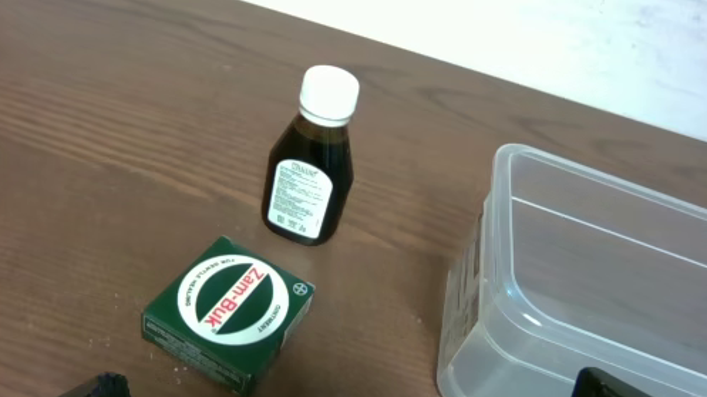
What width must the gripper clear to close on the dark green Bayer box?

63 mm

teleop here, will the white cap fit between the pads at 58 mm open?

Yes

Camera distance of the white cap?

241 mm

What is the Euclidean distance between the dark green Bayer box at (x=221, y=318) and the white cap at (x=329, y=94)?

127 mm

